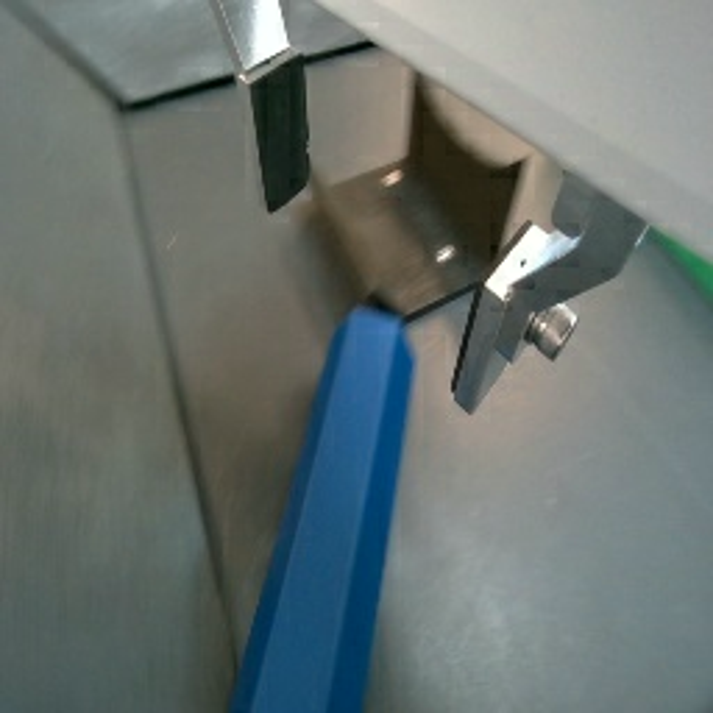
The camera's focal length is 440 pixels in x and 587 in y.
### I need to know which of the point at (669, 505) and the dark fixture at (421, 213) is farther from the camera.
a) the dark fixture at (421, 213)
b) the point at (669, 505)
a

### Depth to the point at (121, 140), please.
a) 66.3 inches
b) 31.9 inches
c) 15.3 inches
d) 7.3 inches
c

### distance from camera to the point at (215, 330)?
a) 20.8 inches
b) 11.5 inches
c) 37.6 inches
b

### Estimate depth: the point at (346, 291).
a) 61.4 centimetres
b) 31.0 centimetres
b

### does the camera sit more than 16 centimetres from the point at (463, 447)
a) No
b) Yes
b

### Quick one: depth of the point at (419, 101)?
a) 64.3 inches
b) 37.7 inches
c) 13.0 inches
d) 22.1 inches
c

